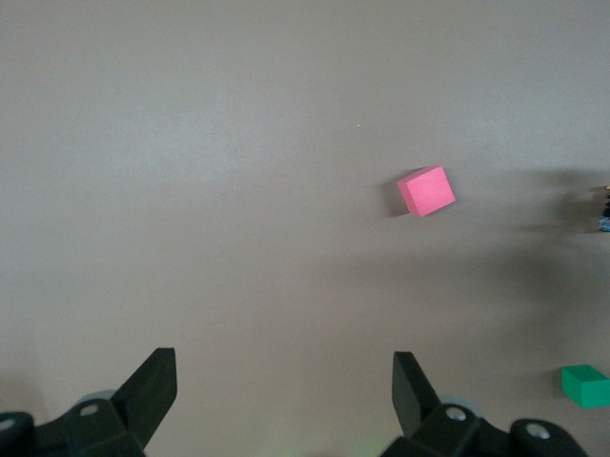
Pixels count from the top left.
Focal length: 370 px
* **the green cube at (585, 385) depth (from camera):** 63 centimeters.
* **true width of the pink cube at (426, 190):** 7 centimeters.
* **the pink cube at (426, 190) → the green cube at (585, 385) length:** 44 centimeters.
